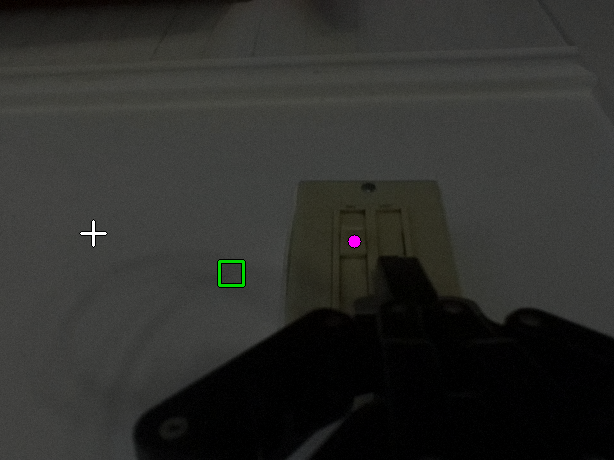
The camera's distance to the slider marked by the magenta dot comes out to seven inches.
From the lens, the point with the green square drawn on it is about ten inches away.
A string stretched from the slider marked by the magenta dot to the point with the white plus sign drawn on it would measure six inches.
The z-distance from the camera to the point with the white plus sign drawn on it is eleven inches.
